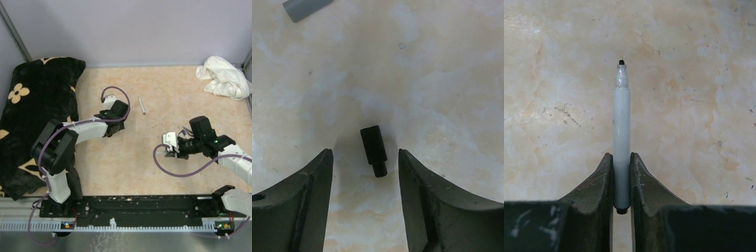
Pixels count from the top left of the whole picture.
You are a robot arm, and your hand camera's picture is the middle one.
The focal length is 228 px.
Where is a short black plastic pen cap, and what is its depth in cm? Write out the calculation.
Location: (373, 151)
Edges: (369, 126), (382, 176)
Span in pixels = sqrt((382 - 369)**2 + (176 - 126)**2) = 52 px
Actual span ~ 3.6 cm
Depth = focal length * actual span / span in pixels = 228 * 3.6 / 52 = 15.8 cm
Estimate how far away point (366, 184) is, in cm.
16.2
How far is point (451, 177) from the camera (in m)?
0.163
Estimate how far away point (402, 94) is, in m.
0.155
